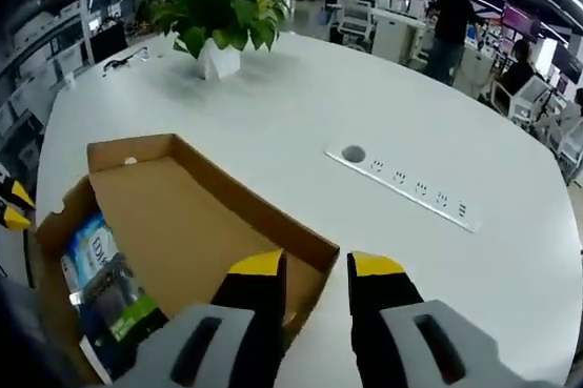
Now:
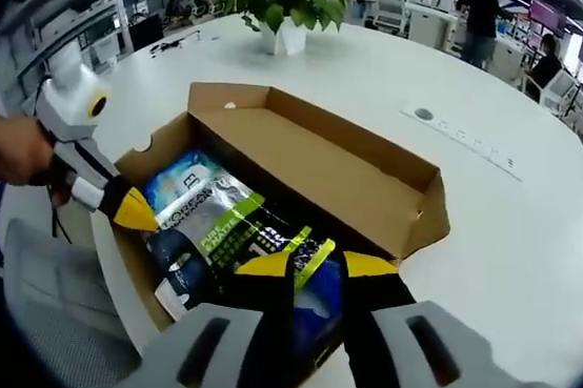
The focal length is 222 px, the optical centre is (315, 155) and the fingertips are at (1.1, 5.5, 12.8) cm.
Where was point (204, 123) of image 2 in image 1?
[95, 193]
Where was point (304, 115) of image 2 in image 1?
[198, 170]
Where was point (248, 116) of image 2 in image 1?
[147, 173]
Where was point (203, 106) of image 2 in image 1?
[102, 167]
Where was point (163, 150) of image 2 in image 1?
[76, 211]
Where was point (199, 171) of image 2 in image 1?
[102, 236]
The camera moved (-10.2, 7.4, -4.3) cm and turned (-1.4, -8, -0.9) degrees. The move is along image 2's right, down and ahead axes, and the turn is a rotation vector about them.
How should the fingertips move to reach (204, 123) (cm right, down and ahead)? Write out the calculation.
Match in image 1: (95, 193)
Lens distortion: too large to triangulate
Depth ≈ 23.6 cm
Right of the camera ≈ -13.0 cm
Down from the camera ≈ -3.8 cm
From the fingertips = (right, down, depth) − fingertips = (-13.0, -3.8, 23.6) − (1.1, 5.5, 12.8) = (-14.1, -9.3, 10.8) cm
Would the fingertips close on that exact spot? no
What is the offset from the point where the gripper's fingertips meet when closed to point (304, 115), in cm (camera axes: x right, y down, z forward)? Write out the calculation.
Match in image 1: (198, 170)
Lens distortion: too large to triangulate
Depth ≈ 33.9 cm
Right of the camera ≈ -1.6 cm
Down from the camera ≈ -6.3 cm
From the fingertips = (right, down, depth) − fingertips = (-1.6, -6.3, 33.9) − (1.1, 5.5, 12.8) = (-2.7, -11.8, 21.1) cm
Would the fingertips close on that exact spot? no
